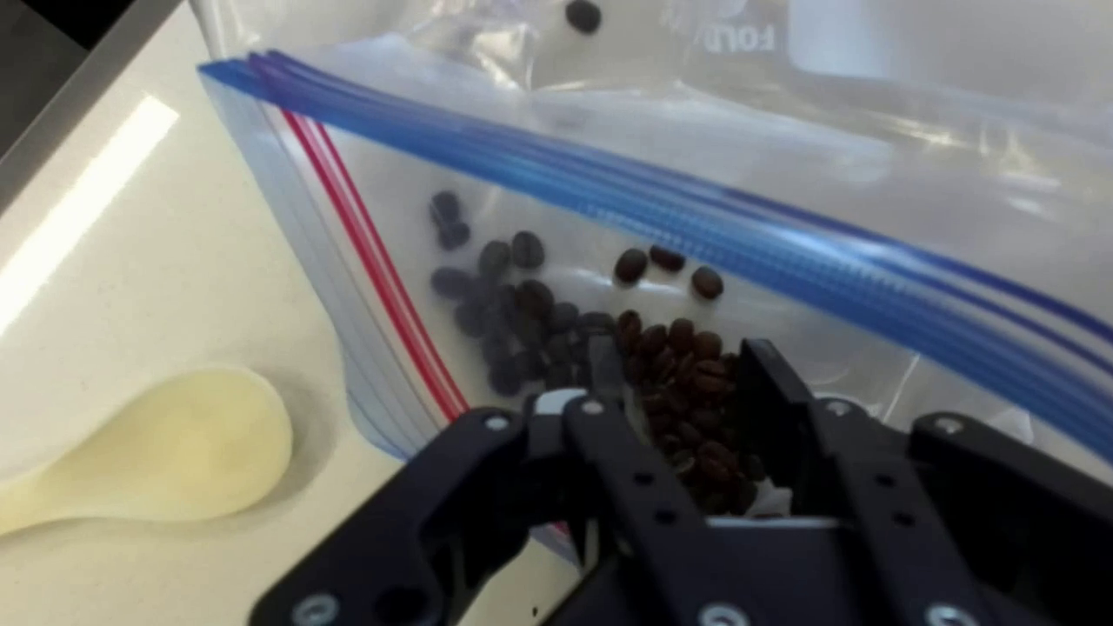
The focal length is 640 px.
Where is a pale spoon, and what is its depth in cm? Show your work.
Location: (201, 442)
Endpoints: (139, 394), (149, 521)
Size in the image = √((149 - 139)² + (521 - 394)²) = 127 px
Physical size ≈ 3.0 cm
Depth = focal length · physical size / size in the image = 640 · 3.0 / 127 = 15.1 cm
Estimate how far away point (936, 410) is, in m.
0.196
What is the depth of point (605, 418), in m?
0.123
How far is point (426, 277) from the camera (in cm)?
17.6
